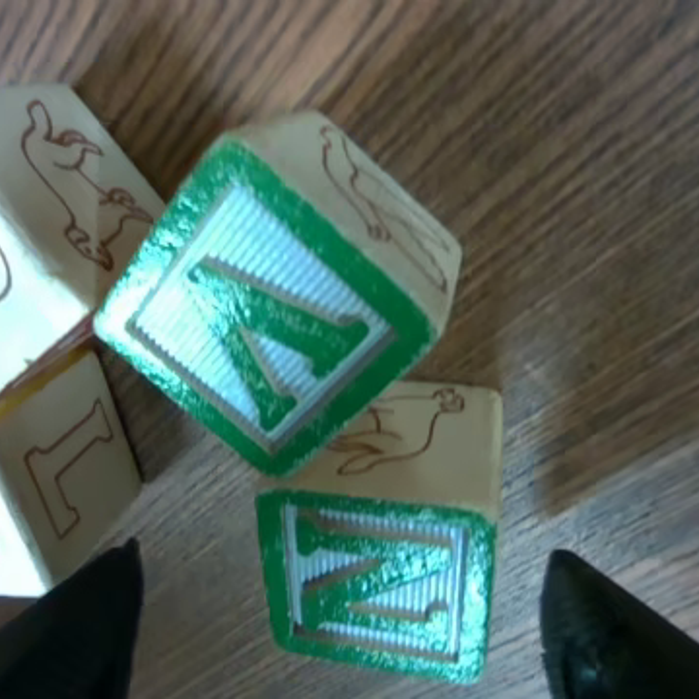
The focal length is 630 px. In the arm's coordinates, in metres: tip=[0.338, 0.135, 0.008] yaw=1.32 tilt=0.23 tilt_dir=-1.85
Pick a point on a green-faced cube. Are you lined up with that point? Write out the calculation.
Green-faced cube: pixel (375, 525)
Going straight down, the gripper lands at: (340, 579)
Gap right in the picture ~ 0.007 m
Gap up in the picture ~ 0.020 m
Picture right, in the arm's axes = (cos(yaw), sin(yaw)) = (cos(1.32), sin(1.32)) = (0.248, 0.969)
Picture up, in the arm's axes = (-sin(yaw), cos(yaw)) = (-0.969, 0.248)
Move = gap right * picture right + gap up * picture up = 0.007 * (0.248, 0.969) + 0.020 * (-0.969, 0.248) = (-0.018, 0.012) m
Goal = tip + move = (0.338, 0.135) + (-0.018, 0.012) = (0.320, 0.147) m
Length of the move = sqrt((-0.018)**2 + 0.012**2) = 0.022 m
Lined up (within 0.02 m)? 0.022 >= 0.02, so no
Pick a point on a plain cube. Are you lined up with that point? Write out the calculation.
Plain cube: pixel (0, 488)
Going straight down, the gripper lands at: (340, 579)
Gap right in the picture ~ -0.046 m
Gap up in the picture ~ 0.016 m
Picture right, in the arm's axes = (cos(yaw), sin(yaw)) = (cos(1.32), sin(1.32)) = (0.248, 0.969)
Picture up, in the arm's axes = (-sin(yaw), cos(yaw)) = (-0.969, 0.248)
Move = gap right * picture right + gap up * picture up = -0.046 * (0.248, 0.969) + 0.016 * (-0.969, 0.248) = (-0.027, -0.041) m
Goal = tip + move = (0.338, 0.135) + (-0.027, -0.041) = (0.311, 0.094) m
Length of the move = sqrt((-0.027)**2 + (-0.041)**2) = 0.049 m
Lined up (within 0.02 m)? 0.049 >= 0.02, so no
